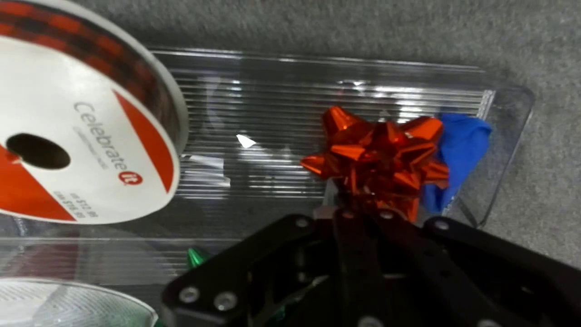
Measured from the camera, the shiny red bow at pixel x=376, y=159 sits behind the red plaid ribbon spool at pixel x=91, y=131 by 3.9 cm.
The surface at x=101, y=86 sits 9.9 cm from the camera.
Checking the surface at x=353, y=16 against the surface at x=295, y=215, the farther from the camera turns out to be the surface at x=353, y=16.
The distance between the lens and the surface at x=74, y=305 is 12.4 cm.
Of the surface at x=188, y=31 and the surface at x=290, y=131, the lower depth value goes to the surface at x=188, y=31.
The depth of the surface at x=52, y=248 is 15.0 cm.
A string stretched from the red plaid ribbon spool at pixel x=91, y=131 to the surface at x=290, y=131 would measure 9.0 cm.
